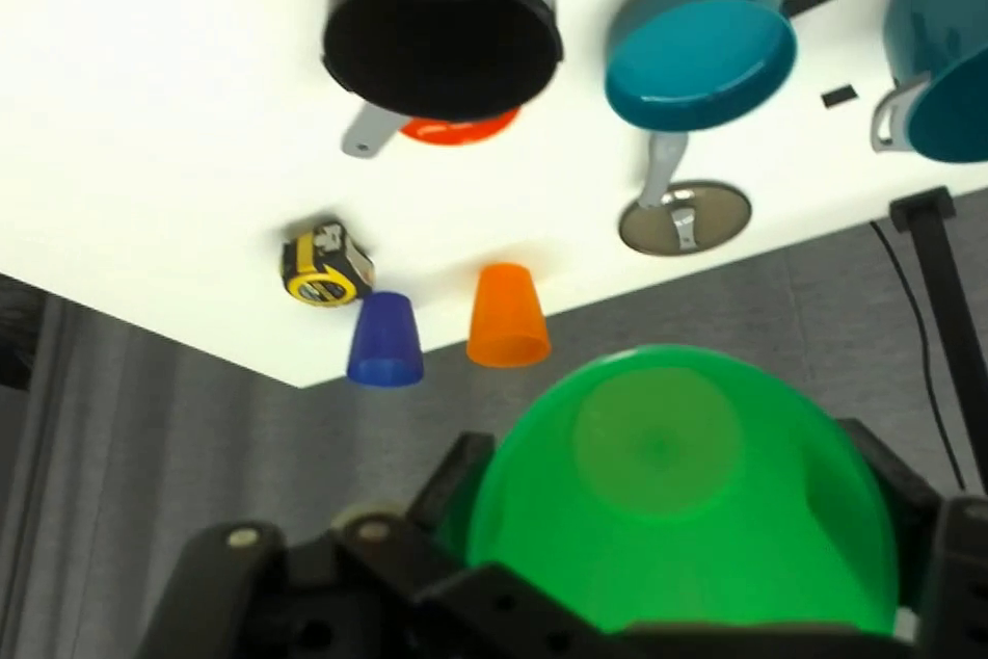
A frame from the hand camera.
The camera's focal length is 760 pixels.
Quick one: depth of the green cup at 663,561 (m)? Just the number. 0.161
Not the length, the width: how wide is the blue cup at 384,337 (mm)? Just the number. 64
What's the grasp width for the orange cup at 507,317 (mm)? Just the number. 68
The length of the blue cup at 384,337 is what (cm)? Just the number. 9.5
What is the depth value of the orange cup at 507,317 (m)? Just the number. 0.695
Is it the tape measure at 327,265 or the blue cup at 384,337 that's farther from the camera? blue cup
